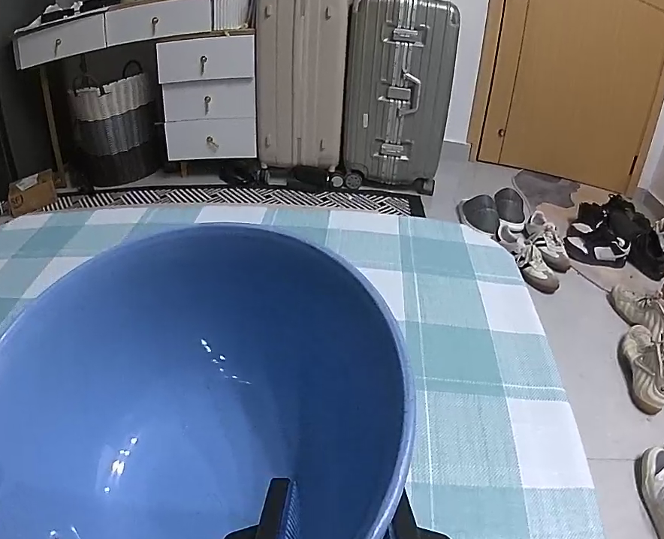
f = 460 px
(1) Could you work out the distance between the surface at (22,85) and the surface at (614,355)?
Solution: Around 2238 mm.
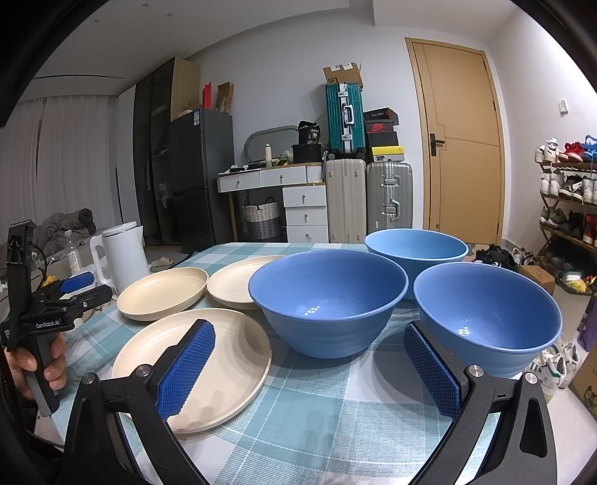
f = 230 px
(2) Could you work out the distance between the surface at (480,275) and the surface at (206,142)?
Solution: Around 2123 mm.
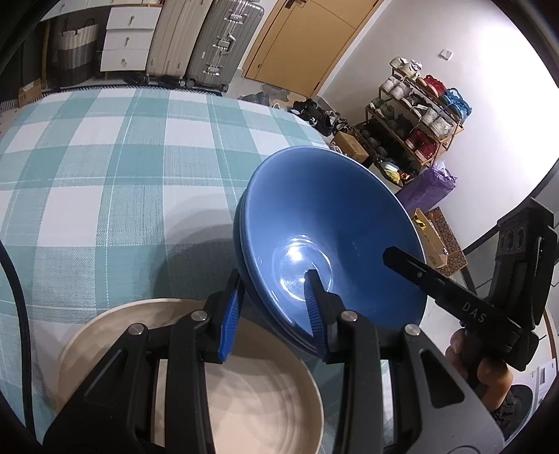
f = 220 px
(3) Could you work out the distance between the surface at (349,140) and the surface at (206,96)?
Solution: Around 1241 mm.
